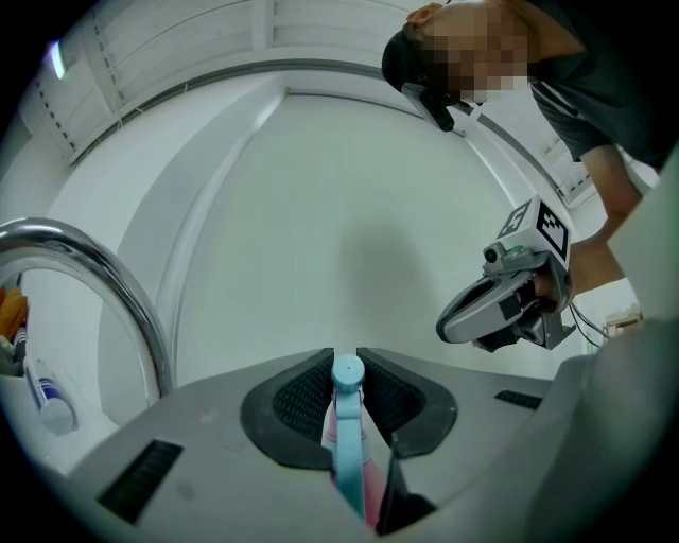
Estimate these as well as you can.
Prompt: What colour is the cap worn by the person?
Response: The cap is black.

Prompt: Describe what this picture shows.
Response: A fisheye view from a gripper shows its dark jaws holding a bottle with a light-blue trigger, with a curved metal tap on the left and a person on the right holding a gripper device with a black-and-white marker, in a white room.

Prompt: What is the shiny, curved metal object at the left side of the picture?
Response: It looks like a chrome tap with a curved spout.

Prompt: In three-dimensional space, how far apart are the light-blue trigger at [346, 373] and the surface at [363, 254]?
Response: Roughly 13.0 inches

